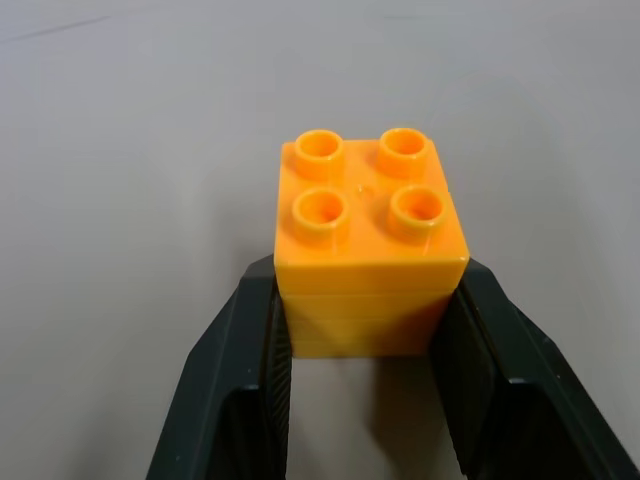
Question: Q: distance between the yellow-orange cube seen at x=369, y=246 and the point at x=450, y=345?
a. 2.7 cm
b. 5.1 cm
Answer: a

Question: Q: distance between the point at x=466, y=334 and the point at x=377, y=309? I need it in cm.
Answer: 1.7 cm

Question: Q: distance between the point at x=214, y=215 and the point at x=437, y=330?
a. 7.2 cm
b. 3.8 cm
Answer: a

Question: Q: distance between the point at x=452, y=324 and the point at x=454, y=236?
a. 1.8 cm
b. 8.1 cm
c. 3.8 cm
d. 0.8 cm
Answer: a

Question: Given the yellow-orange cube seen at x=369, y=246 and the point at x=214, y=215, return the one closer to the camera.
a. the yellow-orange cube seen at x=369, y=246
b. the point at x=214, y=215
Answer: a

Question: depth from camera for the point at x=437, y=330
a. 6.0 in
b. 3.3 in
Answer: b

